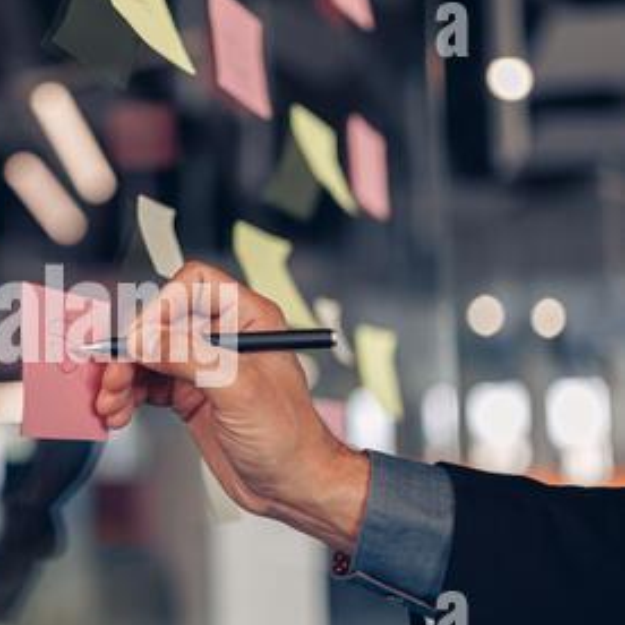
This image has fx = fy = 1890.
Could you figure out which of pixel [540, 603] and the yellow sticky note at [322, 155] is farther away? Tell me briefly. The yellow sticky note at [322, 155], I'd say.
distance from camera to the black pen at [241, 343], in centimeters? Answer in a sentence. That's 88.1 centimetres.
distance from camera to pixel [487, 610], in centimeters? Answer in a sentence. It's roughly 92.8 centimetres from the lens.
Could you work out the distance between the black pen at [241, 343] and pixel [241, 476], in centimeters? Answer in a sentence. They're about 10.5 centimetres apart.
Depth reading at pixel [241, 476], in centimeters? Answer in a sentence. It's 96.1 centimetres away.
